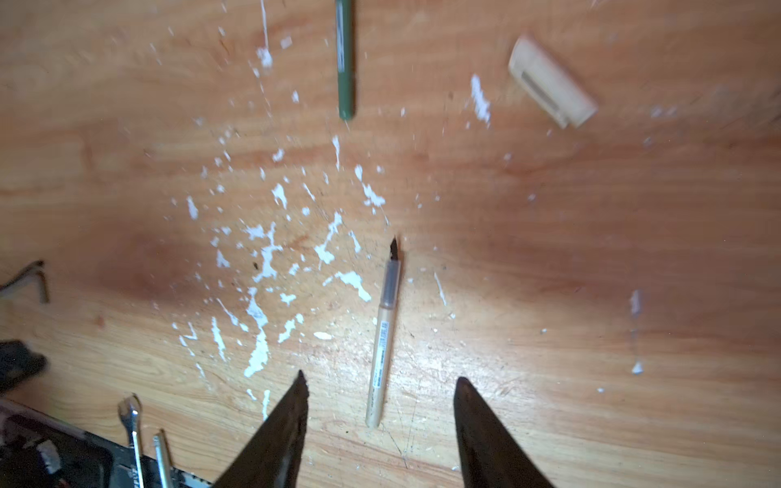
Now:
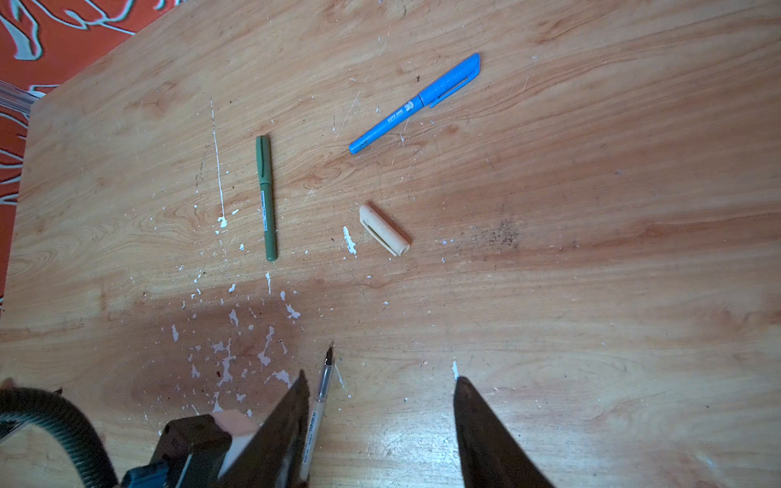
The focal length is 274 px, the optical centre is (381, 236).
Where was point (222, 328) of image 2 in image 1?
[262, 208]
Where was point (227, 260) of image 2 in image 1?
[271, 115]
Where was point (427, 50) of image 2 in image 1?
out of view
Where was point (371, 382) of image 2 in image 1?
[490, 303]
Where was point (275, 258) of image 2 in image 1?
[350, 116]
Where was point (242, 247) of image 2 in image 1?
[296, 97]
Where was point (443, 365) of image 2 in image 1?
[615, 294]
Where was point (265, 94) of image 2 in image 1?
out of view
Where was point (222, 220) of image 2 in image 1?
[265, 54]
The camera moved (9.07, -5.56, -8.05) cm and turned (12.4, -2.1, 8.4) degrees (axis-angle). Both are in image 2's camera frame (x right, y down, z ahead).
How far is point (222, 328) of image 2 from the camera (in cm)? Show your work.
In image 1: (262, 208)
Lens distortion: small
Corrected for the turn = (262, 208) rotated by (-12.4, 2.1, -8.4) degrees = (274, 284)
Disparity in x = 274 − 222 = 52 px
Pixels from centre = 274 − 381 = -107 px
Depth = (focal length × move right − pixels from centre × move ahead) / disparity = (274 × 9.07 − (-107) × (-8.05)) / 52 = (2485.18 − 861.35) / 52 = 1623.83 / 52 = 31.2 cm
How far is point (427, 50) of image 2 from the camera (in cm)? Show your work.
In image 1: out of view, so can't triangulate
Estimated depth ≈ 26.6 cm
